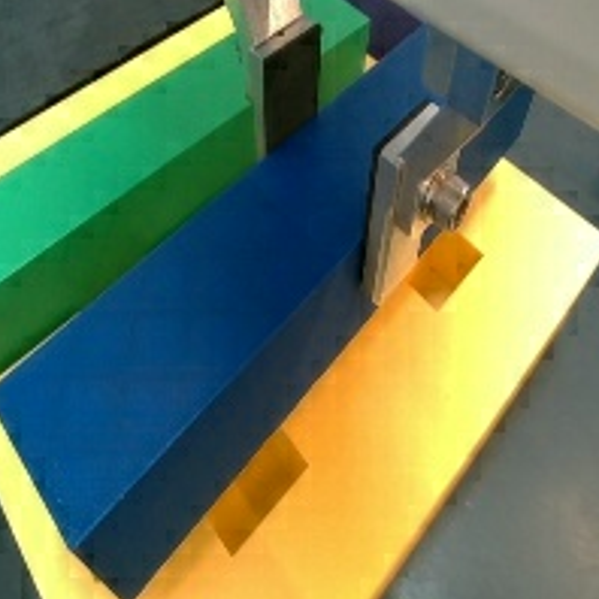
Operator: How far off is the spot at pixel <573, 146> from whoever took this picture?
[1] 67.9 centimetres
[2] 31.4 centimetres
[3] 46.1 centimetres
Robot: [2]
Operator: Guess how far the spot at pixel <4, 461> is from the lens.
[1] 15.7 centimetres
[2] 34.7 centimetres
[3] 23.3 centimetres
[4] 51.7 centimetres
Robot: [1]
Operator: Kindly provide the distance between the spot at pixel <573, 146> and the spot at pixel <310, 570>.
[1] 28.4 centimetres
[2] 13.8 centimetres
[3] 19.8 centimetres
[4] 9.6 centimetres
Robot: [1]
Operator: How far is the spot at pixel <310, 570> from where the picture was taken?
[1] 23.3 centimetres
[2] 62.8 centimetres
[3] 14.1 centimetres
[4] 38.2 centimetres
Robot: [3]
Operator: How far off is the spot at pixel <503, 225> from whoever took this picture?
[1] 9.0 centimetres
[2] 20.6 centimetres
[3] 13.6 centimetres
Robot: [2]
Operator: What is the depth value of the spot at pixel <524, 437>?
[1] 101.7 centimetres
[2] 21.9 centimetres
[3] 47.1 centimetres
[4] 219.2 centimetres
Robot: [2]
